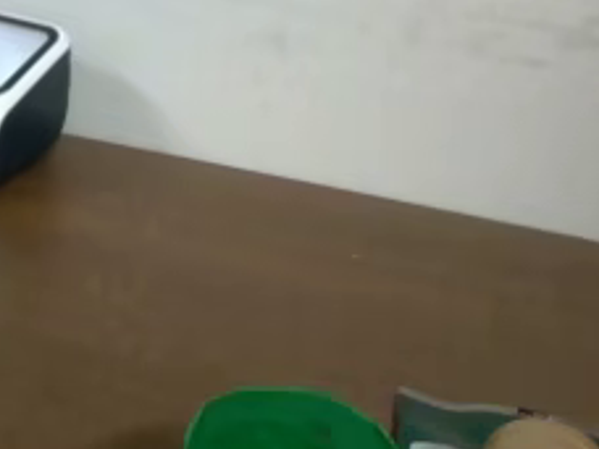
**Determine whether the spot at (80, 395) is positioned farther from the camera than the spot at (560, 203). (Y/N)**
N

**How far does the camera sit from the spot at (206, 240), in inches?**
21 inches

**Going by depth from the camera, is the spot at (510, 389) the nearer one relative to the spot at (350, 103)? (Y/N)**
Y

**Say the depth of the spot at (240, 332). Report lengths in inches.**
18 inches

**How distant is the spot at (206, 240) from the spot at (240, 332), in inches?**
4 inches

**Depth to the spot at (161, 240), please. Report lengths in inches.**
21 inches

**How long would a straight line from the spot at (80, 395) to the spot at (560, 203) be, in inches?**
15 inches

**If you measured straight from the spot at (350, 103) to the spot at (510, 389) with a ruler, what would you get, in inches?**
10 inches

